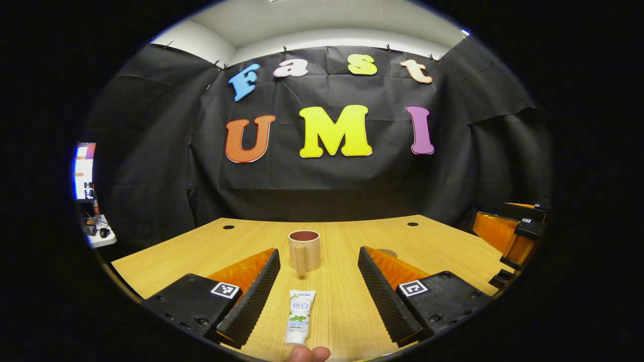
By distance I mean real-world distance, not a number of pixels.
**For the log: distance between the spot at pixel (254, 286) and the spot at pixel (405, 182)? Round it.**
Approximately 32 in.

**Along the viewing direction, how far away is the spot at pixel (331, 151)? Round it.**
It's 30 in away.

**What depth would a depth sensor at the camera report for the spot at pixel (329, 256)? Round it.**
I'd say 15 in.

**Is the spot at pixel (393, 280) located more distant from the camera compared to the spot at pixel (319, 212)?**
Nope

